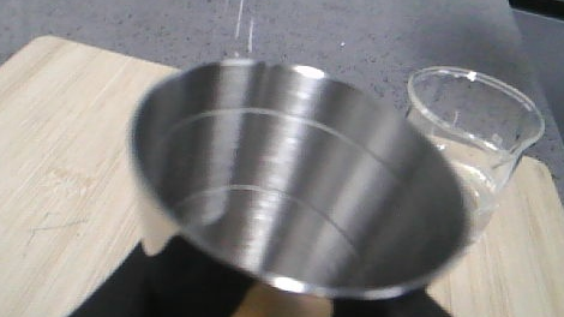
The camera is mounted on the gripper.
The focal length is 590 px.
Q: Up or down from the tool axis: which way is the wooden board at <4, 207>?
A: Move down.
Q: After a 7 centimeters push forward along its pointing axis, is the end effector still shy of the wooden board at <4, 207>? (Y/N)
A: Y
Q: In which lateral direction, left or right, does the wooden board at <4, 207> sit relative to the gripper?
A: Going by the photo, left.
